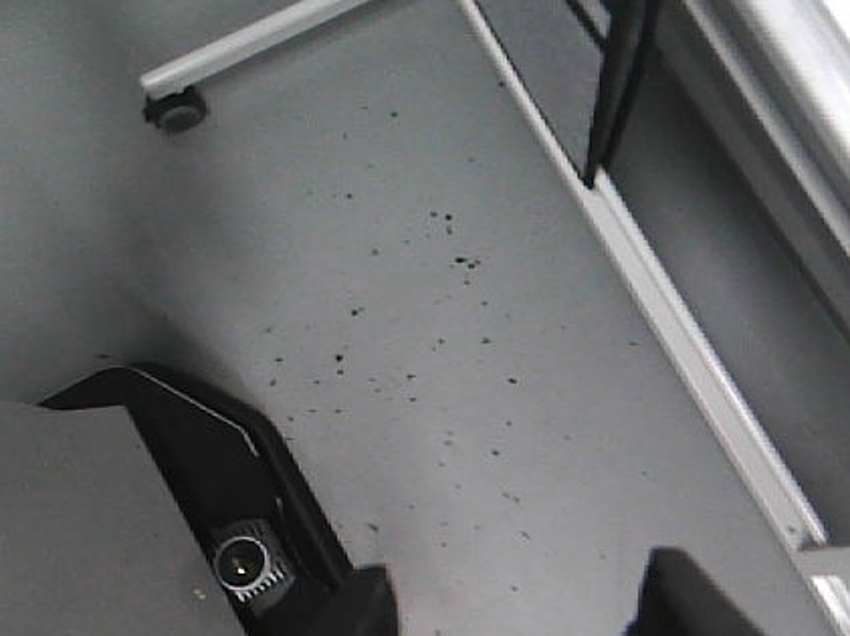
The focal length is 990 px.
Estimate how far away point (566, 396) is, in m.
1.07
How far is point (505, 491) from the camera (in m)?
1.05
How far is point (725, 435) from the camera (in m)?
0.70
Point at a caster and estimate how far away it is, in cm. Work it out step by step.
Location: (178, 112)
Opposite edges: (146, 120), (205, 104)
Span in the image = √((205 - 146)² + (120 - 104)²) = 61 px
Real span ≈ 6.7 cm
Depth = focal length × real span / span in the image = 990 × 6.7 / 61 = 108.7 cm
